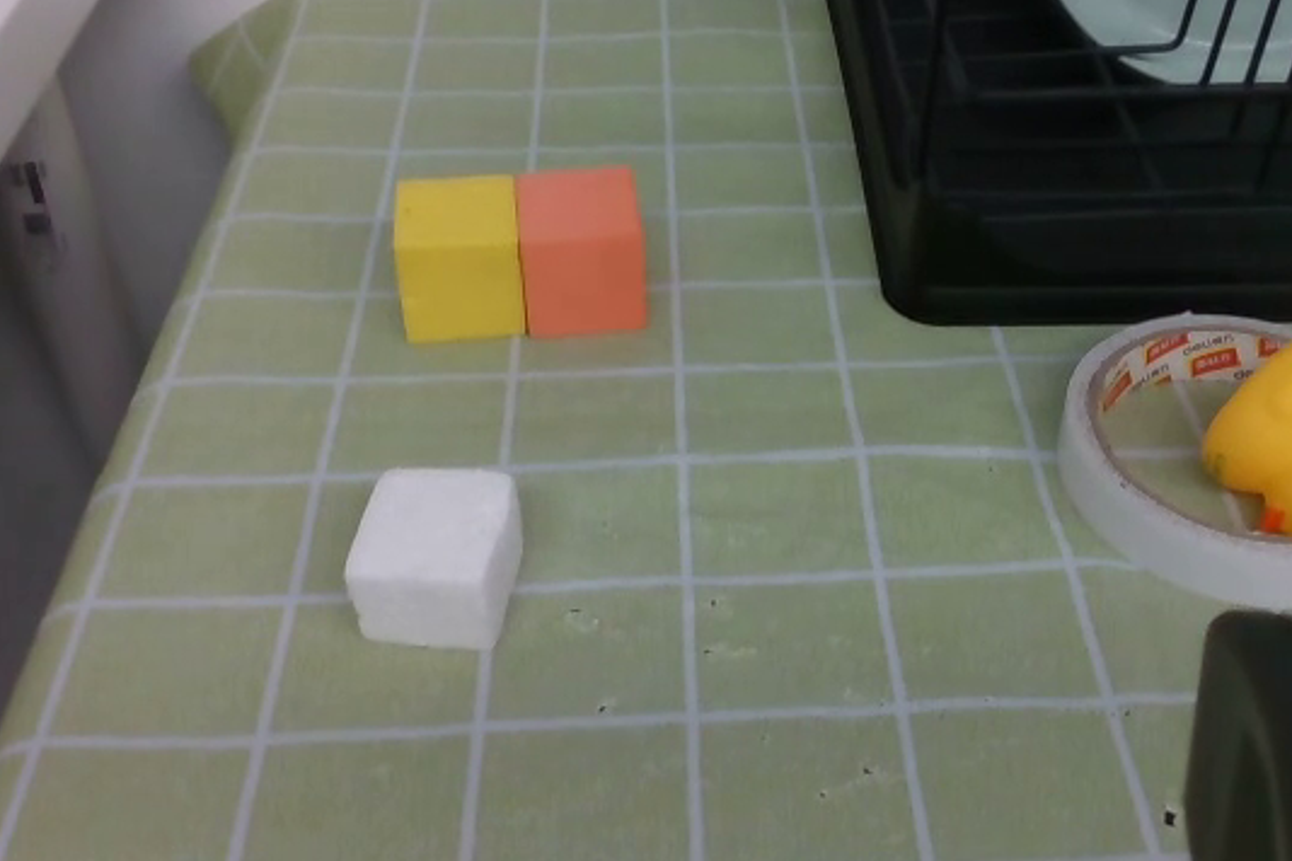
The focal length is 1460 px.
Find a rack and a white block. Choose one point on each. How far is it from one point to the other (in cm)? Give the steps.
Rack: at (1046, 182), depth ≈ 47.8 cm
White block: at (431, 564), depth ≈ 35.1 cm
Difference in the image plane ≈ 20.4 cm
Depth difference = 47.8 − 35.1 = 12.7 cm
Total distance = √(difference in the image plane² + depth difference²) = √(20.4² + 12.7²) = 24.0 cm
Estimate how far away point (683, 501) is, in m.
0.406
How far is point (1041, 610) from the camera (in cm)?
37.8
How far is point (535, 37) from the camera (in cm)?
62.0
